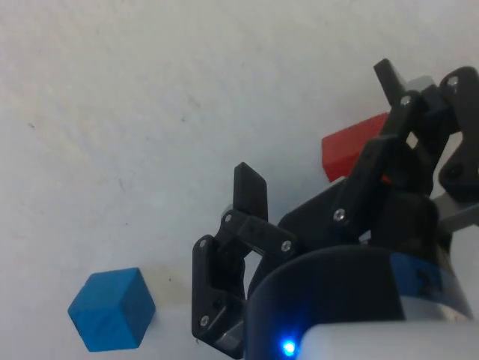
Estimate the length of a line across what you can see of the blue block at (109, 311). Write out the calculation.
Real span ≈ 7.5 cm
Opposite edges: (70, 317), (154, 305)
Apparent span = √((154 − 70)² + (317 − 305)²) = 85 px
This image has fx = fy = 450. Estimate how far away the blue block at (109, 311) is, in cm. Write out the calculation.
Depth = focal length × real span ÷ apparent span = 450 × 7.5 ÷ 85 = 39.7 cm
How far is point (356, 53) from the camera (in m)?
0.305
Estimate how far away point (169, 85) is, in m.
0.333
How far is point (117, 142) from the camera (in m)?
0.360
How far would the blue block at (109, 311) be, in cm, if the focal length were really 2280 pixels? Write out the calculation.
Depth = focal length × real span ÷ apparent span = 2280 × 7.5 ÷ 85 = 201.2 cm
